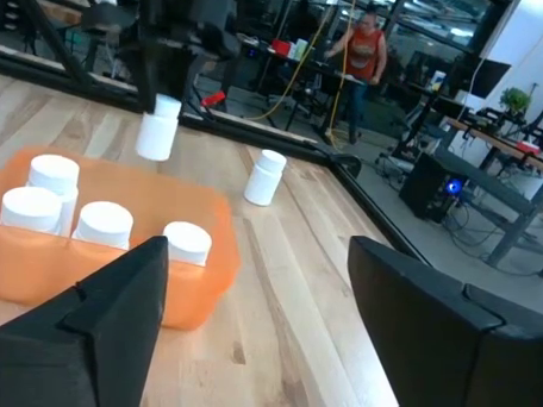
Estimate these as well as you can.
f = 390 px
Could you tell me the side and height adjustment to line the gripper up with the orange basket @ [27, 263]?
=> left by 0.138 metres and down by 0.072 metres
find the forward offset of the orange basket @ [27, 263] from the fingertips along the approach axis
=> roughly 0.116 metres
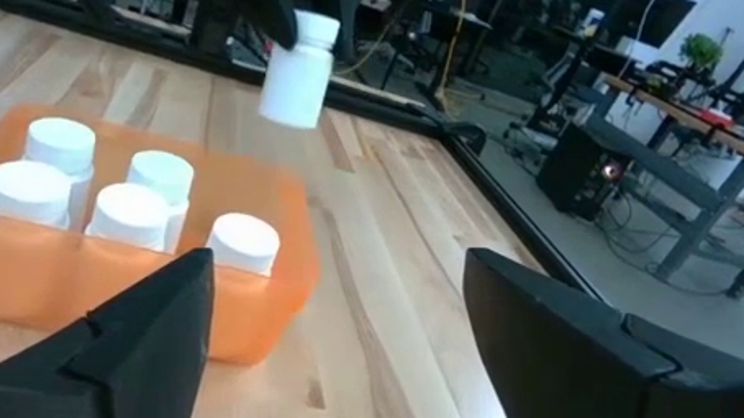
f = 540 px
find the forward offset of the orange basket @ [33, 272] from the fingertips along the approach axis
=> roughly 0.118 metres
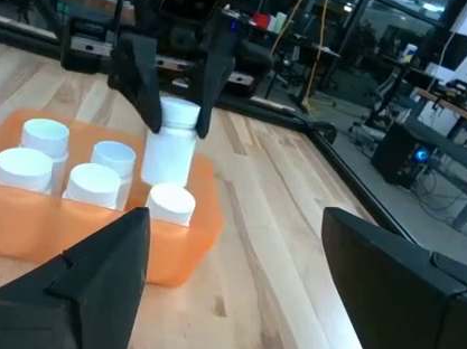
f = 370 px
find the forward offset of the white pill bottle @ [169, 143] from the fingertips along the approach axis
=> roughly 0.166 metres
